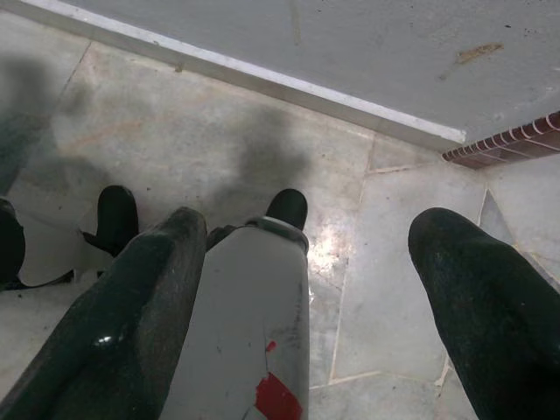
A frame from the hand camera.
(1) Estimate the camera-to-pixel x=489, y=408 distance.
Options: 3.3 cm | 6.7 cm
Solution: 6.7 cm
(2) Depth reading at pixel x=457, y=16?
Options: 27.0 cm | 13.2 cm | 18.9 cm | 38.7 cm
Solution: 27.0 cm
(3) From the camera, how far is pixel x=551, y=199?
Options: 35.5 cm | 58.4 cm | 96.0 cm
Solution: 58.4 cm
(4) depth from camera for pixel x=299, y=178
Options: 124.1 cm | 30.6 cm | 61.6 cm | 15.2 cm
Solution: 61.6 cm
